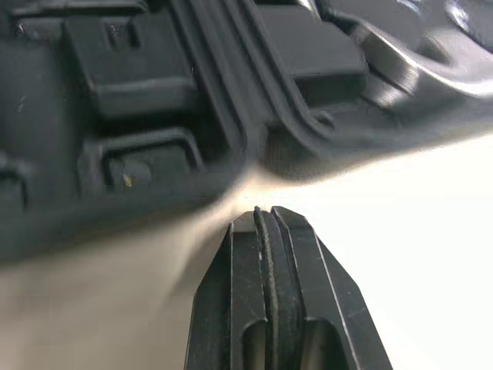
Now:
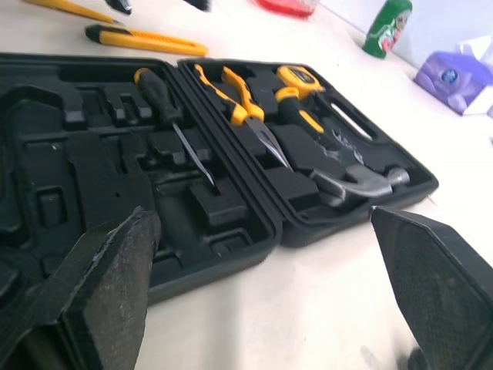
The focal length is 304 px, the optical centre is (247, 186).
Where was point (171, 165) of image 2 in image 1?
out of view
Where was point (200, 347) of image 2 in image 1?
out of view
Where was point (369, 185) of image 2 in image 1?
[471, 71]
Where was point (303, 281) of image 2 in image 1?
hidden
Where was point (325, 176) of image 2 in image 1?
[386, 40]
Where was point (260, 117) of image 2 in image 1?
out of view
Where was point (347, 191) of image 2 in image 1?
[425, 78]
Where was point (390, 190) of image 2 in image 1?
out of view
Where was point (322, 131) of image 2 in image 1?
out of view
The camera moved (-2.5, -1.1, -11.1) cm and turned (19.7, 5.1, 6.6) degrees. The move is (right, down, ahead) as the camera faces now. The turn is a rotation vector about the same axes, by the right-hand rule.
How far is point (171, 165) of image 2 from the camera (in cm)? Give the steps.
Same point in image 1: out of view, so can't triangulate
Estimated depth ≈ 22.0 cm
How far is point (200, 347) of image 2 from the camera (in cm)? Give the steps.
Same point in image 1: out of view, so can't triangulate
Estimated depth ≈ 15.2 cm
